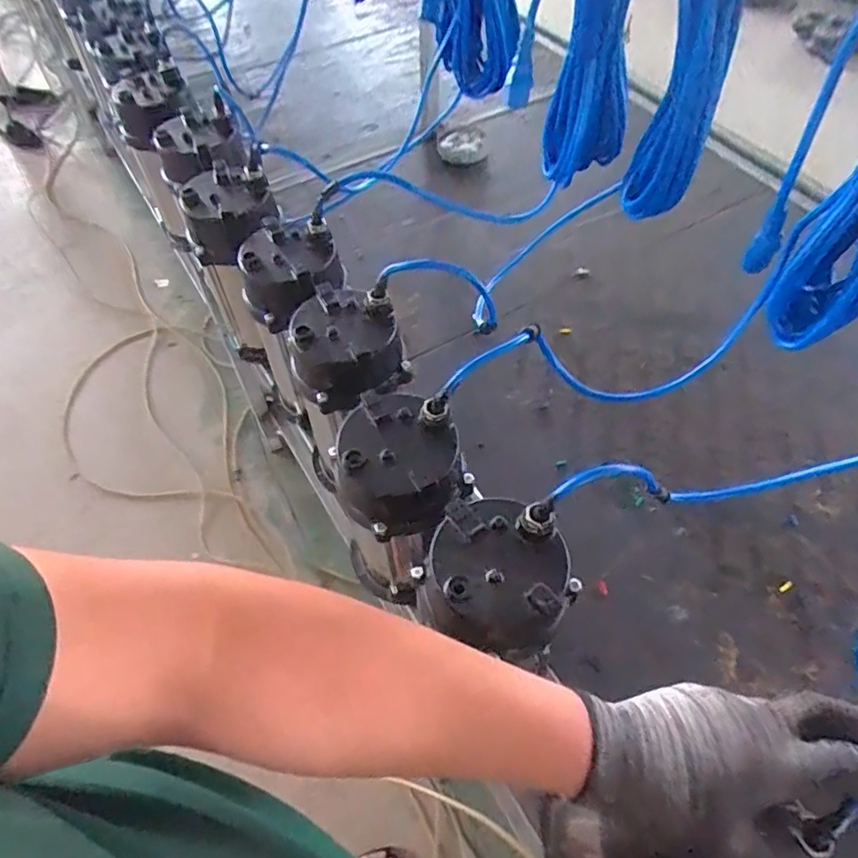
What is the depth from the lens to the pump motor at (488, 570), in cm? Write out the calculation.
Opposite edges: (416, 588), (582, 588)
Real size across the line of sight: about 13.6 cm
Apparent size = 582 - 416 = 166 px
Focal length: about 590 px
Depth = focal length * real size / apparent size = 590 * 13.6 / 166 = 48.3 cm
